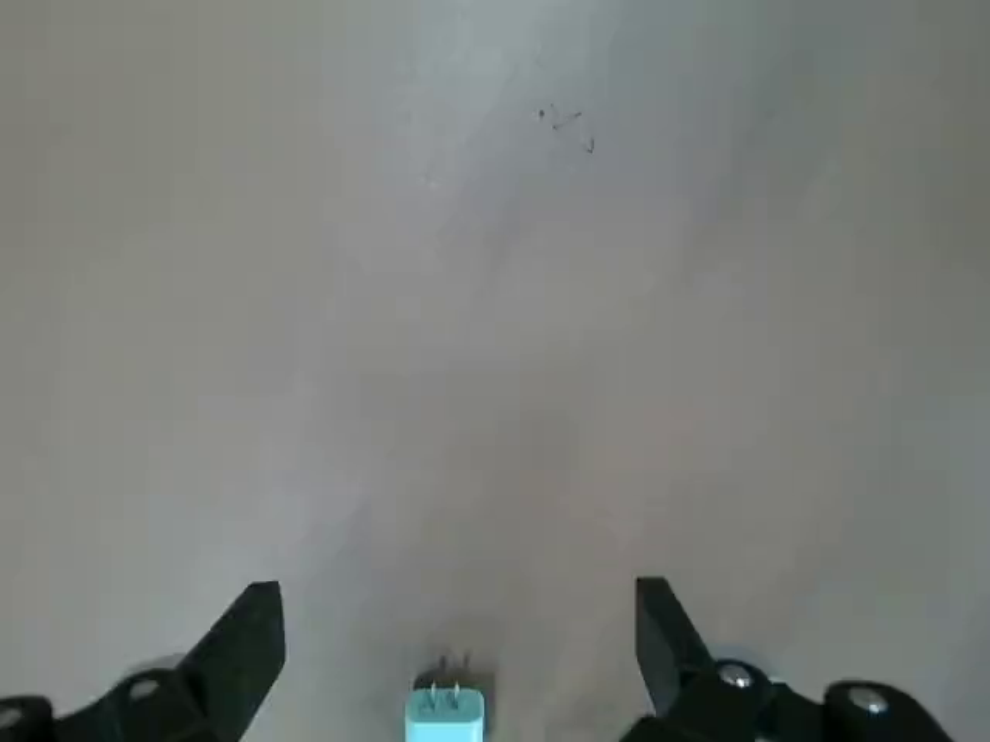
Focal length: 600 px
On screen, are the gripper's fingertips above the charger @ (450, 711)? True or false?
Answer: True
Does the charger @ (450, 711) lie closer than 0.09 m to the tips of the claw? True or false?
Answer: False
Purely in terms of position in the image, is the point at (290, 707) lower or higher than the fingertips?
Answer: Lower
